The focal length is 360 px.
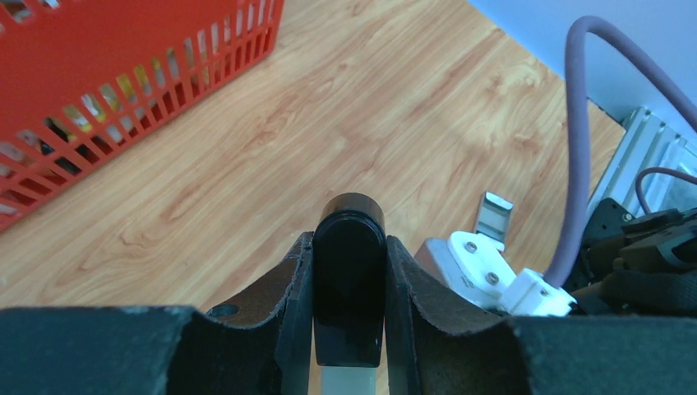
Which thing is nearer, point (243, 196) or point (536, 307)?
point (536, 307)

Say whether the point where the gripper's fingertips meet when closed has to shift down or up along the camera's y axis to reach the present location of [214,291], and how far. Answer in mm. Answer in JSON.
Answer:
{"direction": "down", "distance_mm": 70}

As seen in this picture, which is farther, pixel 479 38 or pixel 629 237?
pixel 479 38

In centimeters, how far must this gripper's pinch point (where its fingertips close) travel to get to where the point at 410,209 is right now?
27.9

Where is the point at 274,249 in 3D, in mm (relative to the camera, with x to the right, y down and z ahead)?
(-84, 51, 368)

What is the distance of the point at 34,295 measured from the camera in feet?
1.01

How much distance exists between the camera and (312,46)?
47.1cm

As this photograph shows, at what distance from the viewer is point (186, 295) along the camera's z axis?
1.100 feet

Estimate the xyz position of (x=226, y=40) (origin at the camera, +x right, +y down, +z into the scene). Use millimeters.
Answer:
(-129, -160, 353)

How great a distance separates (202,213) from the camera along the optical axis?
1.197 ft

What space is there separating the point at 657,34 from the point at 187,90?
62.7cm

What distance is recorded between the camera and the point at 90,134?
0.30 meters

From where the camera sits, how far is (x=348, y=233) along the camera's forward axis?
0.404ft

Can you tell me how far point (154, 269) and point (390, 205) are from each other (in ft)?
0.83

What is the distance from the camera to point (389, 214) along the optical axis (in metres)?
0.41

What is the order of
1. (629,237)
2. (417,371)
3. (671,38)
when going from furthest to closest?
1. (671,38)
2. (629,237)
3. (417,371)

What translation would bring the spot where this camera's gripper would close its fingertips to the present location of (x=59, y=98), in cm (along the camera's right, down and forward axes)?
(-21.1, -9.1, 10.3)

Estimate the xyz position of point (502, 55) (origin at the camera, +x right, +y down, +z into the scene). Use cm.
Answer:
(22.9, -22.5, 54.7)

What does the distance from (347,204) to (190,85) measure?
30.3 cm

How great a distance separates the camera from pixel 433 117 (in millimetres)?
475

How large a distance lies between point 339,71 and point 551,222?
339mm

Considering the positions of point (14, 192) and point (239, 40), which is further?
point (239, 40)

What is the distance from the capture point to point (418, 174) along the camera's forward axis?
0.44m

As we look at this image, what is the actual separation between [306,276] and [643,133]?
66.9 cm

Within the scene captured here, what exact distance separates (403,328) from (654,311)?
16.1 centimetres

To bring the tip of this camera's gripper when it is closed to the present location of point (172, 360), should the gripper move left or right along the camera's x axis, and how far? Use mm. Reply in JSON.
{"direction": "left", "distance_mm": 16}

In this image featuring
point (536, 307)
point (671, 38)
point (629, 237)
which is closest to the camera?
point (536, 307)
